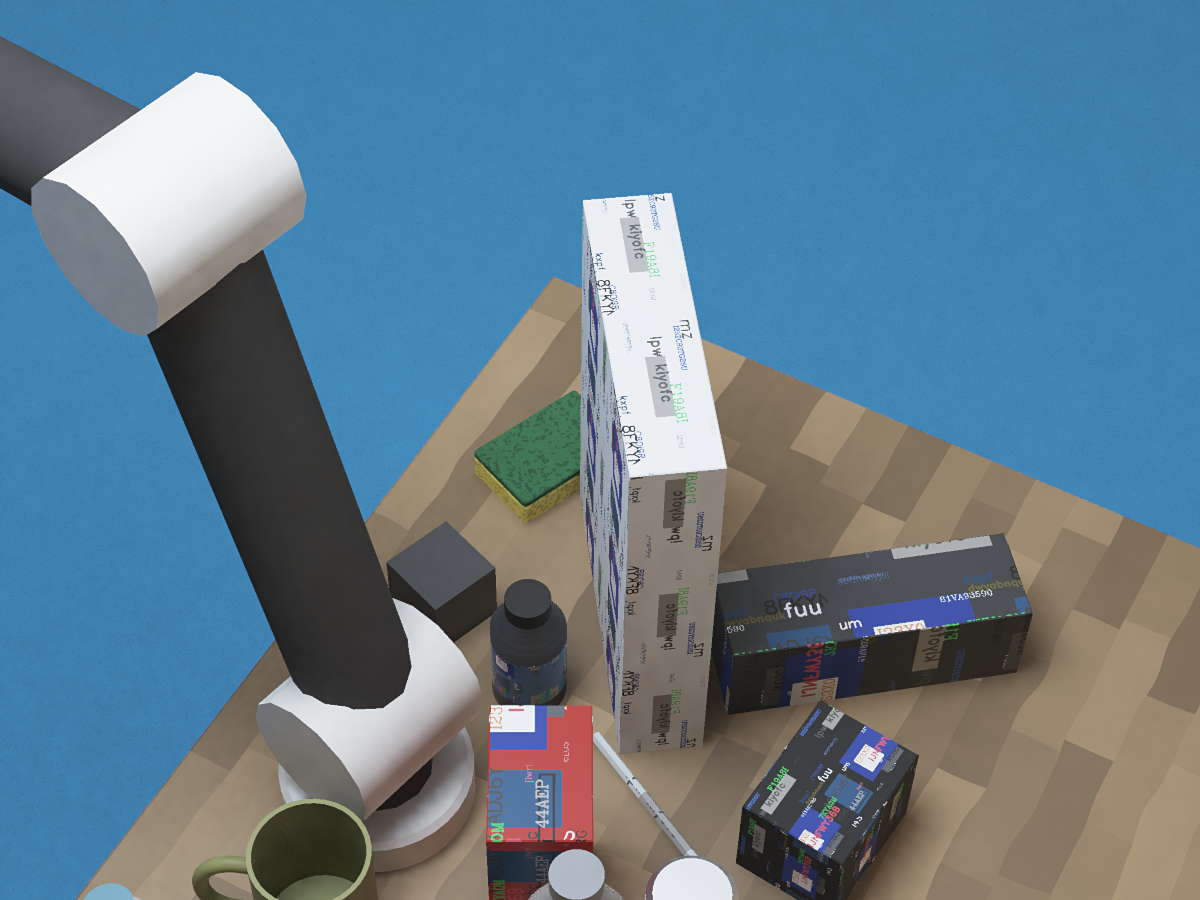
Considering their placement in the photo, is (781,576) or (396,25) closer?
(781,576)

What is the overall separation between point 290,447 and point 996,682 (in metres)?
0.551

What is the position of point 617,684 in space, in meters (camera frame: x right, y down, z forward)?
(0.011, 0.150, 1.528)

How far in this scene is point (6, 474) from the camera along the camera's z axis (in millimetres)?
2622

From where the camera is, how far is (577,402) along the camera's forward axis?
1711 mm

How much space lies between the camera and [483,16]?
10.149ft

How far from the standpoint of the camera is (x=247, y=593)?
252.8cm

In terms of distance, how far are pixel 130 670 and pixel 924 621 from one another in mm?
1160

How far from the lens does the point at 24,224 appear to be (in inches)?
112.40

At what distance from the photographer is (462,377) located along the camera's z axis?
2.716 meters

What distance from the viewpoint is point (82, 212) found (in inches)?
46.33

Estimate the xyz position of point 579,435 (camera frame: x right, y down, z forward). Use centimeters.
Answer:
(-1.4, -1.0, 169.2)

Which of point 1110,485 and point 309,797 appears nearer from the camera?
point 309,797

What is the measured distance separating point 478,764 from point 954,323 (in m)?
1.362

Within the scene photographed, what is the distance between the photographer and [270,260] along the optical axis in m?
2.824

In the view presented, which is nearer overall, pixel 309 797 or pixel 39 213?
pixel 39 213

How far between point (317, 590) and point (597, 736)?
281 millimetres
